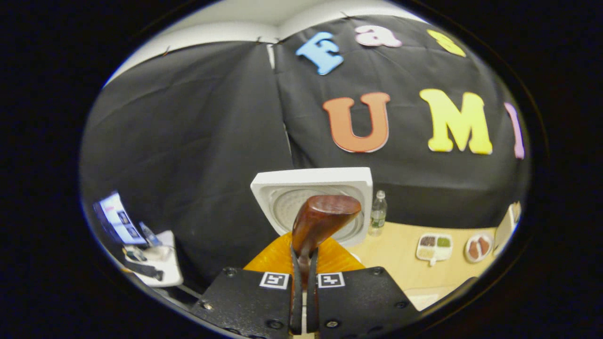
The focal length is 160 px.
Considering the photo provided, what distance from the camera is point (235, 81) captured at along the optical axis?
697 millimetres

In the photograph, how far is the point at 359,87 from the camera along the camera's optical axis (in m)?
0.561

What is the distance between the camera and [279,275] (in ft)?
0.206

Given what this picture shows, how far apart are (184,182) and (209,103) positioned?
587mm

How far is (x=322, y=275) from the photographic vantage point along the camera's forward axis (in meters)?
0.063

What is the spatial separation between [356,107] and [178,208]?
116.2cm

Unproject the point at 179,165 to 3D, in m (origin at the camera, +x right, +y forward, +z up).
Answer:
(-0.727, 0.677, 0.049)

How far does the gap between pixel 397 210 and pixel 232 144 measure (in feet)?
3.242

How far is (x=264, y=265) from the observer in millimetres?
80

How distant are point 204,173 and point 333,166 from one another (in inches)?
29.71

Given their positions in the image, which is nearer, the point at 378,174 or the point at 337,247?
the point at 337,247

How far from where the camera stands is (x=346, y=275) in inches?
2.39

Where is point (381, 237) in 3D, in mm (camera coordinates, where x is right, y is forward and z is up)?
(325, 511, -300)

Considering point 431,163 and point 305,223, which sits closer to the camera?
point 305,223

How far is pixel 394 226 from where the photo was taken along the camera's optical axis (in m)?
0.550

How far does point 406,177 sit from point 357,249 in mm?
399

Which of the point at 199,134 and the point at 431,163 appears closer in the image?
the point at 431,163

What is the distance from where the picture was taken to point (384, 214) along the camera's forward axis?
1.592 ft

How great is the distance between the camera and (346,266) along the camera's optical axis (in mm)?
78

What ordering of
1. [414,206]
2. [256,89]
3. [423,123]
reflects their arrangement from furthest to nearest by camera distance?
[256,89] → [414,206] → [423,123]

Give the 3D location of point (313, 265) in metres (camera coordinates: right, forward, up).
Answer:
(0.007, 0.079, -0.066)

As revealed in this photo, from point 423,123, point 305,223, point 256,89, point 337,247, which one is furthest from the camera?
point 256,89

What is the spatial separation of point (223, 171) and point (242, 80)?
25.80 inches
